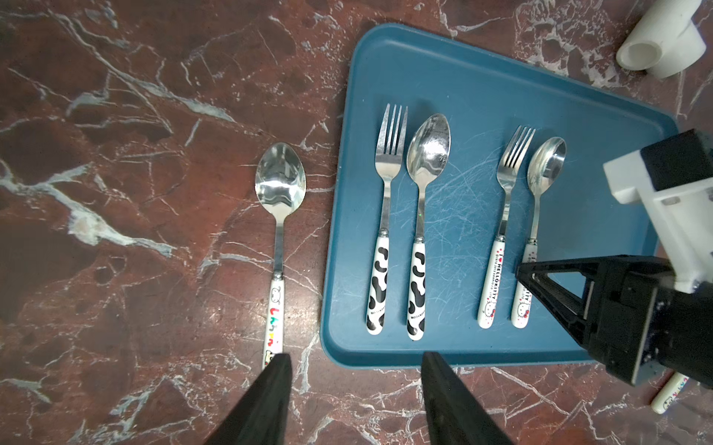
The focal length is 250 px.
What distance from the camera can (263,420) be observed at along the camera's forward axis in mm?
68

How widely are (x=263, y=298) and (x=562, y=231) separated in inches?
12.03

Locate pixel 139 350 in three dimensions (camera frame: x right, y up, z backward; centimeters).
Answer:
(-16.7, -9.4, -19.2)

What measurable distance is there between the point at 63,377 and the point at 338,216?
230 mm

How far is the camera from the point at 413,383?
0.253 meters

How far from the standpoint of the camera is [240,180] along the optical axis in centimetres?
19.4

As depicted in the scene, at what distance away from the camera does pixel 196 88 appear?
0.180 metres

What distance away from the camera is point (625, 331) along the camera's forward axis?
0.158 meters

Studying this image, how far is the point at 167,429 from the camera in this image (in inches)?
8.02

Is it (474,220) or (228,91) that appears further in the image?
(474,220)

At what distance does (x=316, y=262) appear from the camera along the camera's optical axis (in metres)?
0.216

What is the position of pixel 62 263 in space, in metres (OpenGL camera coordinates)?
(-0.205, -0.028, -0.174)

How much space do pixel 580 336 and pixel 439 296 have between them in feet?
0.344

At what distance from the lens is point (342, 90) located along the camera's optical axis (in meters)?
0.203

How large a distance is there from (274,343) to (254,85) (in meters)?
0.190

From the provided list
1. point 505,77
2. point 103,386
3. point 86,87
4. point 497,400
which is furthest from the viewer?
point 497,400

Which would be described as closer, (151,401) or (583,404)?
(151,401)

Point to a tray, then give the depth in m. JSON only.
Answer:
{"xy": [462, 76], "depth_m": 0.220}
